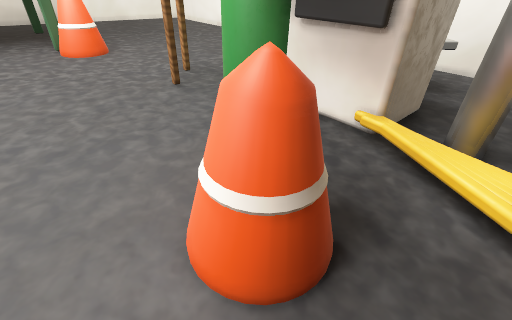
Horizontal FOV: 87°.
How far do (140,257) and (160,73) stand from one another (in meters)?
1.10

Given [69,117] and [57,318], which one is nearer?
[57,318]

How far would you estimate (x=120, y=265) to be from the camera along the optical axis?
17.02 inches

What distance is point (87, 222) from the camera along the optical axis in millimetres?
506

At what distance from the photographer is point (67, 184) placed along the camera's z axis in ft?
1.96

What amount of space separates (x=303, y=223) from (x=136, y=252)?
292mm

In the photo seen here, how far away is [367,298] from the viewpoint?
39.9 centimetres

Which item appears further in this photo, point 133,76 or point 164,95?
point 133,76

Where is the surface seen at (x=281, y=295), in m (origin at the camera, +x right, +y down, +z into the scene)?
(0.036, 0.192, 0.380)

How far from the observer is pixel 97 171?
641 mm

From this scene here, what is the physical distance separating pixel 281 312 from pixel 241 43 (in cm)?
96.1

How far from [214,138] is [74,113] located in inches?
31.97

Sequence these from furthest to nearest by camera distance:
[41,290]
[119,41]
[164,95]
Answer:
[119,41] → [164,95] → [41,290]

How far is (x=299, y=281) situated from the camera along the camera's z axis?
1.258ft

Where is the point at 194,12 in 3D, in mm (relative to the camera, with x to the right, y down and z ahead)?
(-714, -1713, 3118)

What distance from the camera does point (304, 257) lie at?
0.38 meters

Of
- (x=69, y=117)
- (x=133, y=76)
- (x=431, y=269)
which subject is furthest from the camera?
(x=133, y=76)

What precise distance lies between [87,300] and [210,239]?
198mm

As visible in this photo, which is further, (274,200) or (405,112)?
(405,112)

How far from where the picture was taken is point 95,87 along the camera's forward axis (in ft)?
3.72

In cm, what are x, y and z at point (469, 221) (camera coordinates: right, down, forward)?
(42.8, 12.3, 53.8)

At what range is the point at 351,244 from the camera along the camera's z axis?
0.48m

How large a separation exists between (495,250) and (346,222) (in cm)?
25.8
